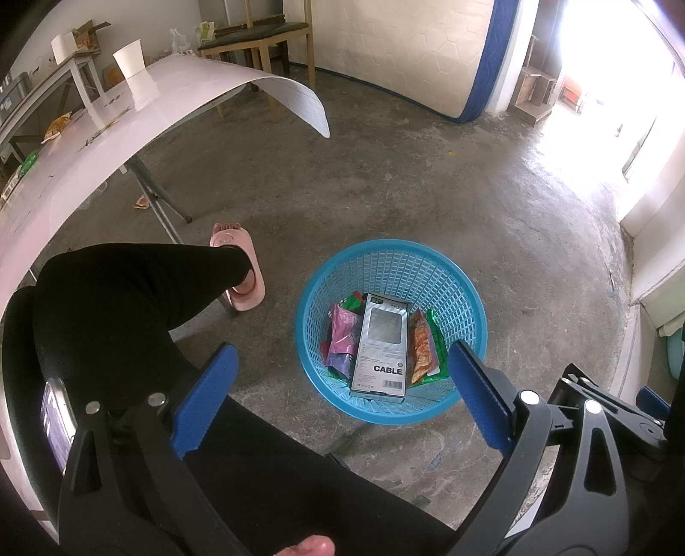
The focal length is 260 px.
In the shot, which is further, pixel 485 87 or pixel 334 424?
pixel 485 87

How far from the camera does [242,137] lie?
0.916 m

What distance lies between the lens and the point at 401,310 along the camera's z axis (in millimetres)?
454

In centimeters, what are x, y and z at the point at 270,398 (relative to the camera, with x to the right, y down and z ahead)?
(-14.8, 24.7, 46.6)

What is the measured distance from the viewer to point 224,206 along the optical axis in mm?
721

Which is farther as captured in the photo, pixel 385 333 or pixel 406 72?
pixel 406 72

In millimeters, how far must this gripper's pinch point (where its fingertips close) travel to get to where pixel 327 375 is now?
239

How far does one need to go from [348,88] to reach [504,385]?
1487mm

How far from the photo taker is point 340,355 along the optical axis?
37.8 cm

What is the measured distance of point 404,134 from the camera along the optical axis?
2.958ft

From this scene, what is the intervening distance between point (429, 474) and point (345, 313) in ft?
1.208

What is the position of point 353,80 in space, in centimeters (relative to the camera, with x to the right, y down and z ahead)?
(4.8, -110.9, 120.8)

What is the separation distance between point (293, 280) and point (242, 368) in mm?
229

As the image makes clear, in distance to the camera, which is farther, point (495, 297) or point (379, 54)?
point (379, 54)

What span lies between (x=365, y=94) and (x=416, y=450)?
4.717 feet

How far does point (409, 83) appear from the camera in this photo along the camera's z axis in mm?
978

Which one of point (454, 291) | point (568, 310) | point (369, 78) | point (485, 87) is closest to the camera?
point (454, 291)

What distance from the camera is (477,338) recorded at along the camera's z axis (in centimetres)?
31.0

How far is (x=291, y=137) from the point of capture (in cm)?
89.5

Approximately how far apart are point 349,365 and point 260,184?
2.068 ft

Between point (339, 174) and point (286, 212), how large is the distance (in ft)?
0.702

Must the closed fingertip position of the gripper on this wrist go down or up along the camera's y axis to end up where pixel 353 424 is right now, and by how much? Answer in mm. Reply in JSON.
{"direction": "down", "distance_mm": 251}

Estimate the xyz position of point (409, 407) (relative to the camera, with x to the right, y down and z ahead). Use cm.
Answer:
(8.6, 17.7, 31.1)

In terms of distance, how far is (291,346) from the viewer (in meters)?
0.520

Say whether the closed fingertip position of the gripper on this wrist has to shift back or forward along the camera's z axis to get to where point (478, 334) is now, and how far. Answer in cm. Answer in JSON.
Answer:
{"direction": "forward", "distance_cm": 18.2}

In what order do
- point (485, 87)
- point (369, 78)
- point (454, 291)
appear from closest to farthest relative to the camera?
point (454, 291) < point (485, 87) < point (369, 78)

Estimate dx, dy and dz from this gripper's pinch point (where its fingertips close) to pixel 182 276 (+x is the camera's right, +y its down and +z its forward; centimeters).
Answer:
(-21.9, -3.2, 17.4)
